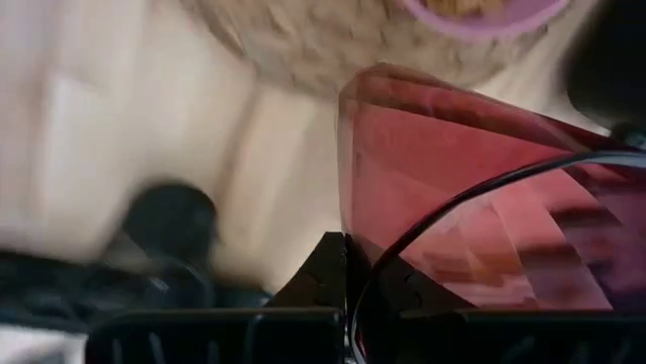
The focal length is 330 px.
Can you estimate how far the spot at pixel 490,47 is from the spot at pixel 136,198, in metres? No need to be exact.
It comes to 0.33 metres.
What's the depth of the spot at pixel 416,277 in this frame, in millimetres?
72 millimetres.
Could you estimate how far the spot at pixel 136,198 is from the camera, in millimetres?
I'd say 278 millimetres.
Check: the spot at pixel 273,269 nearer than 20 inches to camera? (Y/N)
Y
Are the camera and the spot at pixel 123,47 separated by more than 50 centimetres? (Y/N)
N
